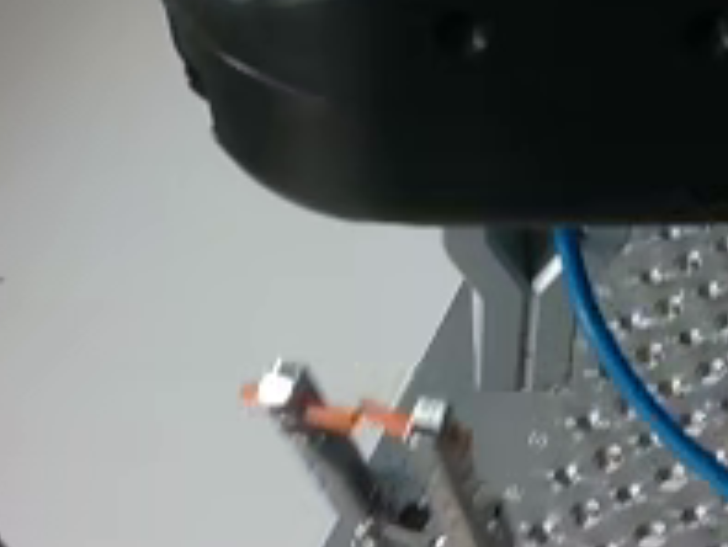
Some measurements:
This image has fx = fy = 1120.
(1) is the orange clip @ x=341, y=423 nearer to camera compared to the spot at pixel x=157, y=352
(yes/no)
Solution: Yes
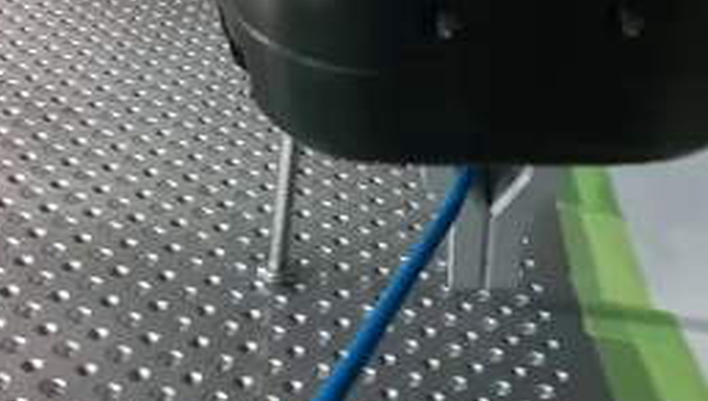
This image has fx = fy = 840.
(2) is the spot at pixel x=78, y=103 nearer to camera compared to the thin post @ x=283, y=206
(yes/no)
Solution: No
